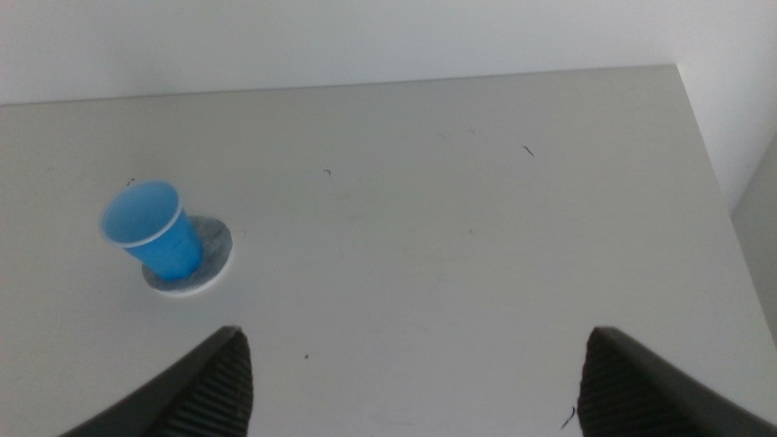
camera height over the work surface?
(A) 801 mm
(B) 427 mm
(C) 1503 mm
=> B
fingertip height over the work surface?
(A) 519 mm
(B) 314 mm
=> B
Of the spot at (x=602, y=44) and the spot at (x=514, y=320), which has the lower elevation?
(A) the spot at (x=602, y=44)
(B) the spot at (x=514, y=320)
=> B
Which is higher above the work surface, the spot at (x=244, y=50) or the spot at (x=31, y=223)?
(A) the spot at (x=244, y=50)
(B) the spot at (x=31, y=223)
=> A
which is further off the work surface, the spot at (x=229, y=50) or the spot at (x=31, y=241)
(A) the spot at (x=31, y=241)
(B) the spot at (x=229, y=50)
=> B
